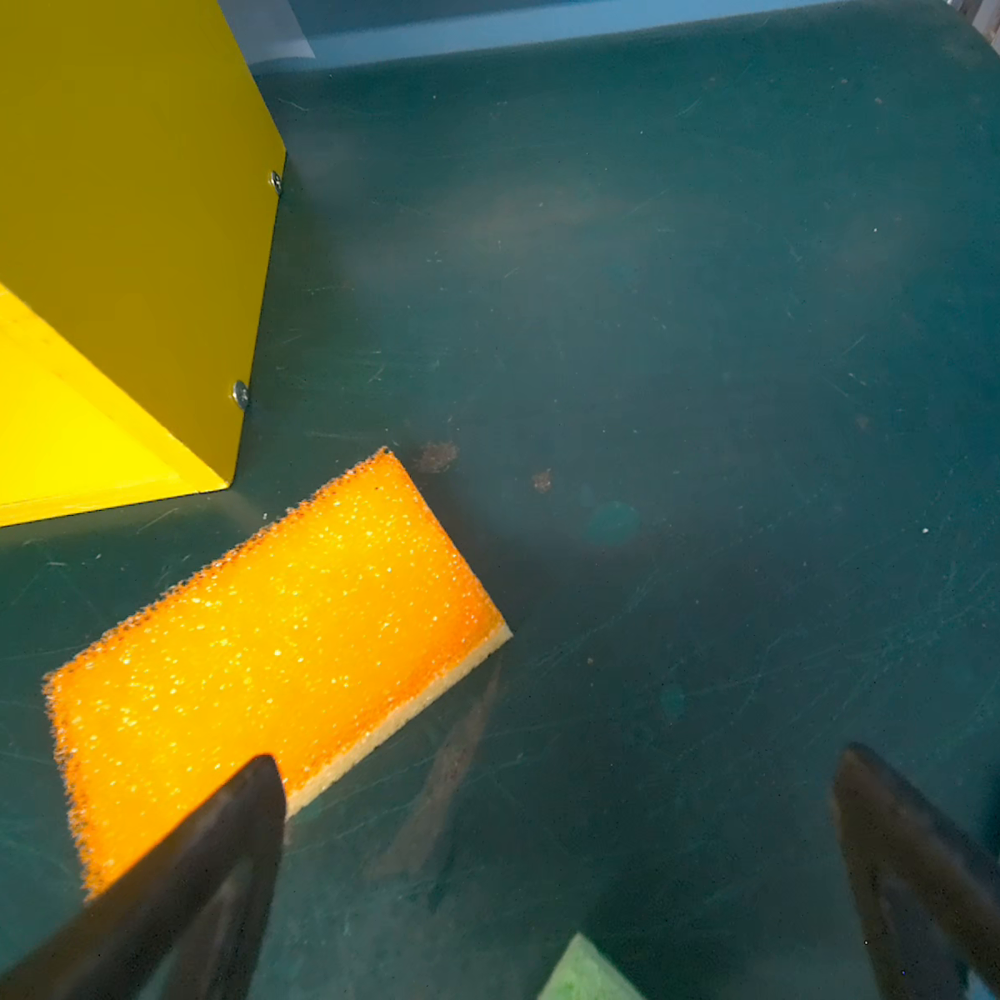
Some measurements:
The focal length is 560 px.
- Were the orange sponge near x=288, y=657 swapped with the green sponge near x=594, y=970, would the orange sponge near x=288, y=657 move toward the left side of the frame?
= no
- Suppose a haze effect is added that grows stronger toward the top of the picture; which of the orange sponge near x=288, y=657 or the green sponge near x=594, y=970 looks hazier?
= the orange sponge
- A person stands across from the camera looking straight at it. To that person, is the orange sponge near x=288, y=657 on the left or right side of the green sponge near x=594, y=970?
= right
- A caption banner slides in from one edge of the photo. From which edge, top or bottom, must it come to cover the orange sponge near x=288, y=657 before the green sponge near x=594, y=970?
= top
